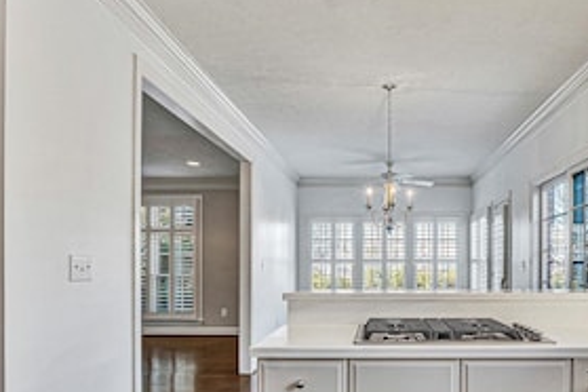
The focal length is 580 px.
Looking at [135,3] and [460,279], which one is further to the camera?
[460,279]

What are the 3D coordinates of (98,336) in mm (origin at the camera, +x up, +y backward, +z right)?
(-725, -3044, -972)

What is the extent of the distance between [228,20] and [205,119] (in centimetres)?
141

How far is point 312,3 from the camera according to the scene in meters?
3.34

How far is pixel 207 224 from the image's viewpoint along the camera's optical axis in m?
10.2

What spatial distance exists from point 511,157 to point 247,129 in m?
2.99

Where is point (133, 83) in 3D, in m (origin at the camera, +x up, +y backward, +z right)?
(0.62, -3.58, -0.88)

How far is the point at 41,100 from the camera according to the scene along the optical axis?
267 cm

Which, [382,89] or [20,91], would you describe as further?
[382,89]

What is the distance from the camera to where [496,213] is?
7.41 meters

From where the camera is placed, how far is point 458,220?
31.1 ft

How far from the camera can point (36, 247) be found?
2567mm

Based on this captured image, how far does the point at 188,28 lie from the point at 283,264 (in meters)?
5.38

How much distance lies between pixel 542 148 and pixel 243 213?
10.7ft

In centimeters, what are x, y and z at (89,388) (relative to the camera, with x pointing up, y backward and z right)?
(-96, -292, -98)

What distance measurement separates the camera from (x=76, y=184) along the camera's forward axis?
2.93 metres

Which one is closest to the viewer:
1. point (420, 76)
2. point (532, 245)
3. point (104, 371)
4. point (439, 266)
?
point (104, 371)

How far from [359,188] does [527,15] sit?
6472 millimetres

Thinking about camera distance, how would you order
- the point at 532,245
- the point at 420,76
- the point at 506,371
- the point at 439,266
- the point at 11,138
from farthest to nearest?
the point at 439,266 > the point at 532,245 > the point at 420,76 > the point at 11,138 > the point at 506,371

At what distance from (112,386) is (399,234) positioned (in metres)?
7.05

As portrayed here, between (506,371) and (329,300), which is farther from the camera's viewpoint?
(329,300)

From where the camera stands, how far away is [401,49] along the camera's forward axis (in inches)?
156

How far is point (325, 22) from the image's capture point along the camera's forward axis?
3.59m
